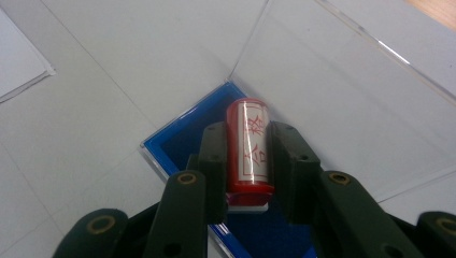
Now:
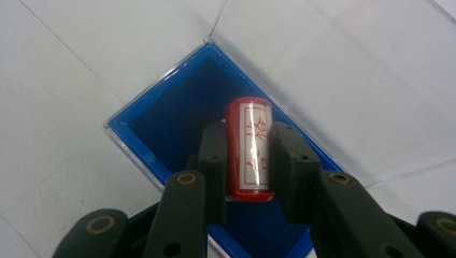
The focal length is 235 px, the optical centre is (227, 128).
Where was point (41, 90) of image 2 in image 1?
[93, 117]
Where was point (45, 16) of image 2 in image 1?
[102, 61]
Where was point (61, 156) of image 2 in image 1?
[103, 170]
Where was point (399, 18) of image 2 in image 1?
[392, 65]
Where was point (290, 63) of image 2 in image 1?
[297, 100]
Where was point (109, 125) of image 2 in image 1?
[144, 144]
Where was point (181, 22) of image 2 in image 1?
[206, 66]
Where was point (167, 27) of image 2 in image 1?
[195, 70]
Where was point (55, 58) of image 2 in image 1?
[106, 92]
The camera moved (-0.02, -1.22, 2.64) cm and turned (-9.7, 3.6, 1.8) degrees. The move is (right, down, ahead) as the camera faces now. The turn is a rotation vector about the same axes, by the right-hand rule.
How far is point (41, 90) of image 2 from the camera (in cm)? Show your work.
Match in image 1: (93, 117)
Lens distortion: small
Without the rotation = (93, 117) rotated by (9.7, -3.6, -1.8) degrees = (68, 80)
Disparity in x = 68 - 41 = 27 px
Pixels from centre = 68 - 227 = -159 px
Depth = (focal length × move right - pixels from centre × move ahead) / disparity = (235 × (-0.02) - (-159) × 2.64) / 27 = (-4.7 - (-419.76)) / 27 = 415.06 / 27 = 15.4 cm
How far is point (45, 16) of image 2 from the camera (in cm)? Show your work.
Match in image 1: (102, 61)
Lens distortion: small
Without the rotation = (102, 61) rotated by (9.7, -3.6, -1.8) degrees = (70, 16)
Disparity in x = 70 - 45 = 25 px
Pixels from centre = 70 - 227 = -157 px
Depth = (focal length × move right - pixels from centre × move ahead) / disparity = (235 × (-0.02) - (-157) × 2.64) / 25 = (-4.7 - (-414.48)) / 25 = 409.78 / 25 = 16.4 cm
